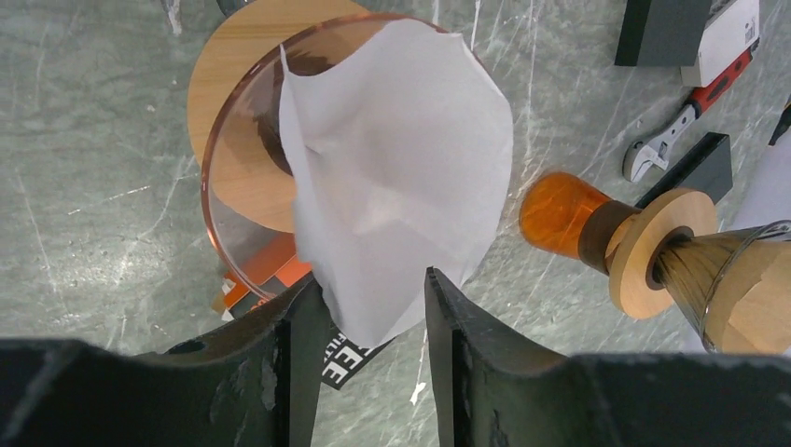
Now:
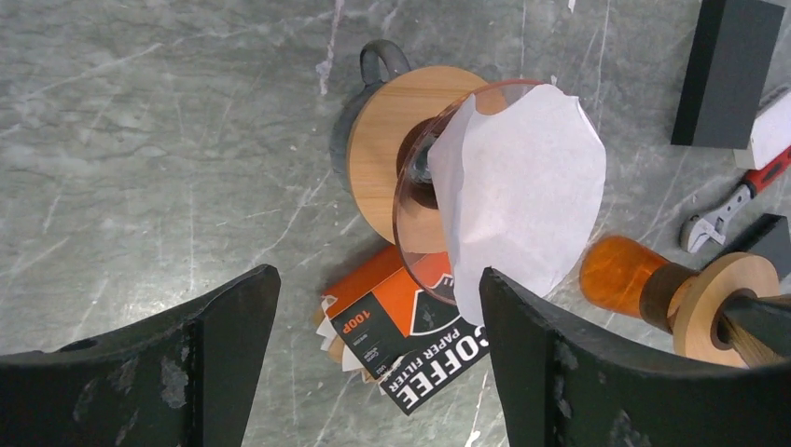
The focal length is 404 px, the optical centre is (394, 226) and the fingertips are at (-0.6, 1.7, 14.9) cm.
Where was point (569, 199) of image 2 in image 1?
[470, 171]
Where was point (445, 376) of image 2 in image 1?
[374, 346]
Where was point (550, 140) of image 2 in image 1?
[439, 96]
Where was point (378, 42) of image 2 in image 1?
out of view
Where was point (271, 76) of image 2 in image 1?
[95, 14]
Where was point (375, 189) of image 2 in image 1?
[234, 167]
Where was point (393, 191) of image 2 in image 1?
[259, 167]
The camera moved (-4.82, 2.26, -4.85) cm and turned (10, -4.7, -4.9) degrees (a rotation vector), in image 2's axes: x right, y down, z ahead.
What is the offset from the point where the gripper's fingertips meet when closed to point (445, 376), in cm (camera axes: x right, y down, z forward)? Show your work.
Match in image 1: (374, 346)
Lens distortion: small
Without the rotation = (374, 346) rotated by (-10, 4.7, 4.9) degrees = (393, 427)
Shift in x = 393 - 445 = -52 px
Pixels from centre = 393 - 394 = -1 px
Depth = (focal length · move right - pixels from centre · move ahead) / shift = (404 · (-4.82) - (-1) · (-4.85)) / (-52) = (-1947.28 - 4.85) / (-52) = -1952.13 / (-52) = 37.5 cm
Right of the camera ≈ 4.7 cm
Down from the camera ≈ 14.1 cm
Offset = (right, down, depth) - fingertips = (4.7, 14.1, 37.5) - (-0.6, 1.7, 14.9) = (5.3, 12.4, 22.6) cm
Would closing now pinch that exact spot? no
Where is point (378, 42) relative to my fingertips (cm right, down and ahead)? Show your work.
Match in image 1: out of view, so can't triangulate
Depth ≈ 27.4 cm
Right of the camera = (x - centre x) · depth / focal length = (378 - 394) · 27.4 / 404 = -1.1 cm
Down from the camera = (y - centre y) · depth / focal length = (42 - 226) · 27.4 / 404 = -12.5 cm
Offset = (right, down, depth) - fingertips = (-1.1, -12.5, 27.4) - (-0.6, 1.7, 14.9) = (-0.5, -14.2, 12.5) cm
Would closing now pinch that exact spot? no
